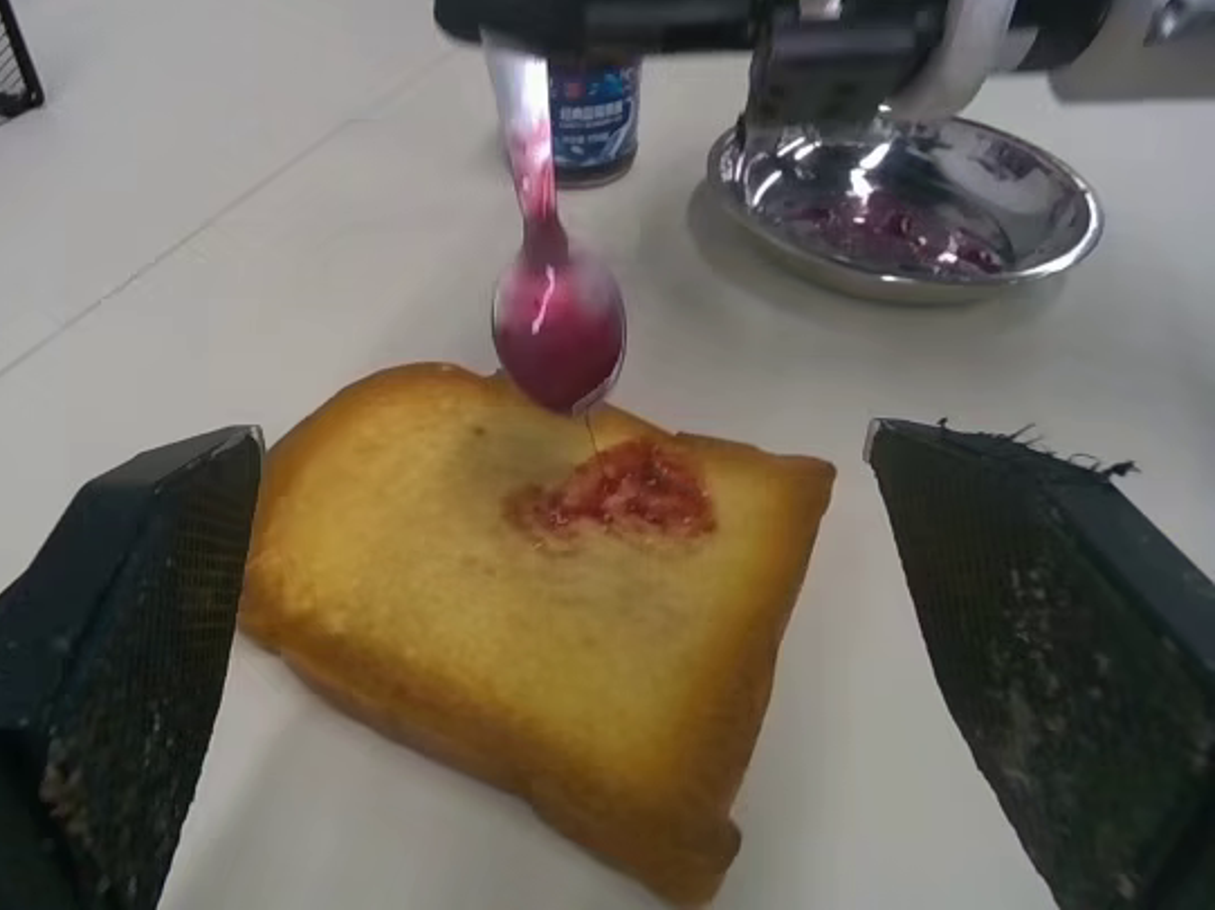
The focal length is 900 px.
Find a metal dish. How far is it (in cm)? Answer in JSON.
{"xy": [953, 212], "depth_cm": 34.0}
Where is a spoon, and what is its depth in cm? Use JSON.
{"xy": [558, 313], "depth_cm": 20.6}
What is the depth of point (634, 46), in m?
0.194
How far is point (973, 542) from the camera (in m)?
0.081
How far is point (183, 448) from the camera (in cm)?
9.0
